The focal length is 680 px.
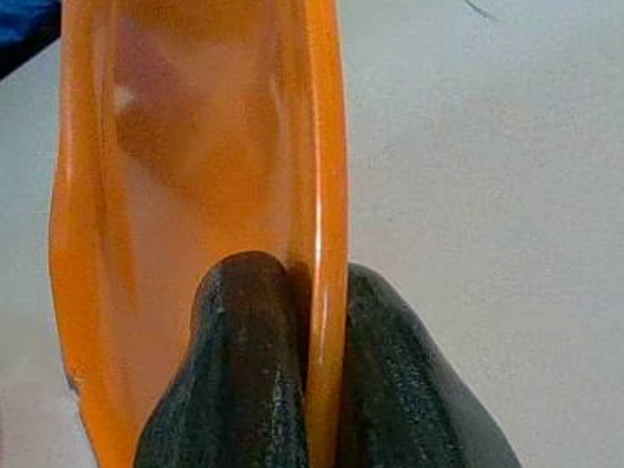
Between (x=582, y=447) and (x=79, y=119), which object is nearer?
(x=582, y=447)

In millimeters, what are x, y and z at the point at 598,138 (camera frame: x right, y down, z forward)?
(90, -30, 223)

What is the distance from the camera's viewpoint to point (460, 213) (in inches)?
9.03

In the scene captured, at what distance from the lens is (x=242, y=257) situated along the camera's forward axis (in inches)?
3.38

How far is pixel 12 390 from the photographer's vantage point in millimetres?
277

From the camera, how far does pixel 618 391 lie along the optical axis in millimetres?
164

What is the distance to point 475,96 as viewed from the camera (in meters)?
0.269

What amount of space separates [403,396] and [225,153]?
8.0 cm

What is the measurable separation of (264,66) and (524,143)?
14.4cm

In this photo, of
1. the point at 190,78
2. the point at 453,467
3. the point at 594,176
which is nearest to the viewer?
the point at 453,467

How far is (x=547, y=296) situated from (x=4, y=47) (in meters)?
0.687

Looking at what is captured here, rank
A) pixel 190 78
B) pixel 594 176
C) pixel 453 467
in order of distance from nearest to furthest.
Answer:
pixel 453 467
pixel 190 78
pixel 594 176

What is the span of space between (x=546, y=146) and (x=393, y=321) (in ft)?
0.576

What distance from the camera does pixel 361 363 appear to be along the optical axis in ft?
0.232

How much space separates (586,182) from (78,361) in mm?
182

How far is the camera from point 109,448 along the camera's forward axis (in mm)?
214

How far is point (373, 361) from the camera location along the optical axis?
0.070 meters

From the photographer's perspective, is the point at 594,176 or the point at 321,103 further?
the point at 594,176

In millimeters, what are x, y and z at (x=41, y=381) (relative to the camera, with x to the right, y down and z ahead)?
(-113, 61, 272)

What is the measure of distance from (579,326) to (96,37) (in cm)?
16.0

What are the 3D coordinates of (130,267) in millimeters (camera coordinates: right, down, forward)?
(-55, 10, 199)

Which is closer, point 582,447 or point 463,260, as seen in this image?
point 582,447

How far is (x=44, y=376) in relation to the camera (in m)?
0.272
